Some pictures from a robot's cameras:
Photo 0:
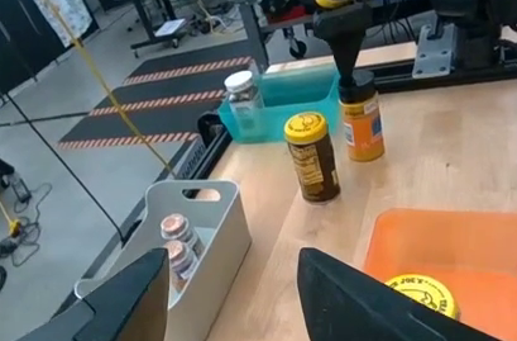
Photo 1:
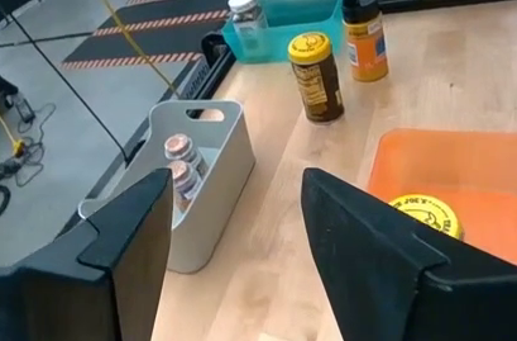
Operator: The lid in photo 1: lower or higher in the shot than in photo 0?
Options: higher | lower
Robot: higher
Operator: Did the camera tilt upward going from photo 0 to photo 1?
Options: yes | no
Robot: no
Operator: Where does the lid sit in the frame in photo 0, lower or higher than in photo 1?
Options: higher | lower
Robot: lower
